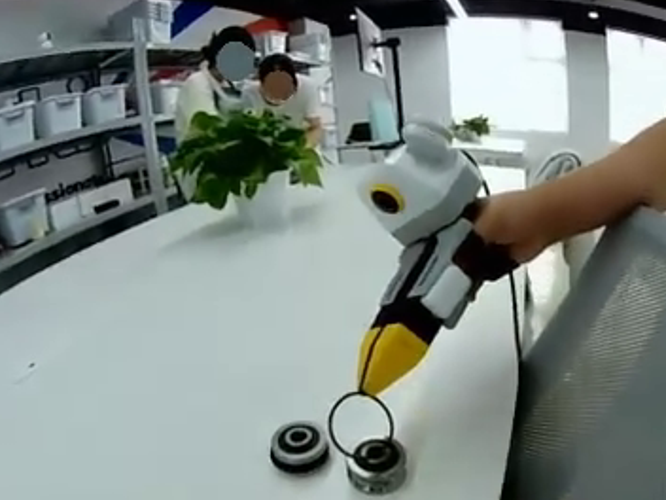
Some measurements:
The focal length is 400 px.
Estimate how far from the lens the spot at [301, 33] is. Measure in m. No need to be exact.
4.4 meters.

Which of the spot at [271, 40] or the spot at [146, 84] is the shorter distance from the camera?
The spot at [146, 84].

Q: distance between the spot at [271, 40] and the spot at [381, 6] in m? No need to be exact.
2.5 meters.

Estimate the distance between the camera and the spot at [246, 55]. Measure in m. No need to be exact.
1.7 meters.

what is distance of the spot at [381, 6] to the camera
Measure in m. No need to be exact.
5.1 meters.

